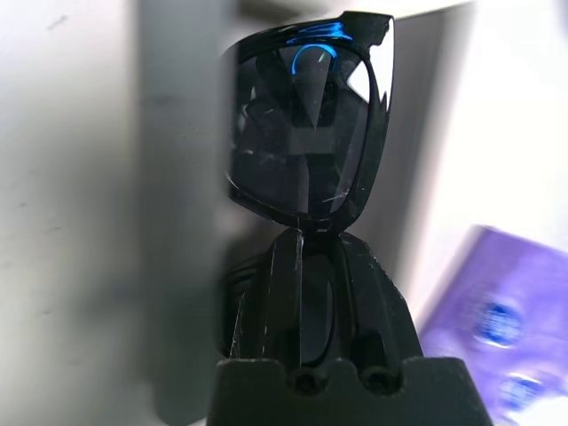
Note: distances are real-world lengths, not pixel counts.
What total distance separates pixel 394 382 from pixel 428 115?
0.532ft

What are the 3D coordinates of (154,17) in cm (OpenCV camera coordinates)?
(-3.2, -5.0, 8.9)

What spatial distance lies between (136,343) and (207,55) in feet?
0.36

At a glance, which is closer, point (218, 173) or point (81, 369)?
point (218, 173)

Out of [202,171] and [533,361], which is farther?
[533,361]

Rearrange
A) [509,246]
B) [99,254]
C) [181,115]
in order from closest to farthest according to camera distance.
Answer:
1. [181,115]
2. [99,254]
3. [509,246]

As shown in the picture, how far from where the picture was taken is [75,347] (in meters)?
0.12

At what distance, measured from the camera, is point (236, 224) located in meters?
0.14

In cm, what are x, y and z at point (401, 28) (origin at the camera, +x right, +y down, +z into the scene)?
(5.6, -8.4, 15.8)

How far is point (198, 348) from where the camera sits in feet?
0.40

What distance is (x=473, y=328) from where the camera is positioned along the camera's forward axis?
23.2 cm

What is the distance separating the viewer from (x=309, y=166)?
0.377 feet

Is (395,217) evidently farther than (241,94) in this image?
Yes

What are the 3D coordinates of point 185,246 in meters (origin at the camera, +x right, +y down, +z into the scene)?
(-0.029, 0.010, 0.108)

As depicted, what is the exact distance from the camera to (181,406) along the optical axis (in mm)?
125

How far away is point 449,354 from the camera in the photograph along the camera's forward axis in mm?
236

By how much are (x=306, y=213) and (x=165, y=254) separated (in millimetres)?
48

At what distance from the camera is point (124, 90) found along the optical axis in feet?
0.35

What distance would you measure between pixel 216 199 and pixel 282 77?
4.3 cm

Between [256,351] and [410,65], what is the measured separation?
15.4 centimetres

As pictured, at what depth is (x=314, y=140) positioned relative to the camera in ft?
0.37

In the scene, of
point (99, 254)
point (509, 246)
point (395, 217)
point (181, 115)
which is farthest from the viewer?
point (509, 246)

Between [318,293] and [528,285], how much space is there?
0.587ft
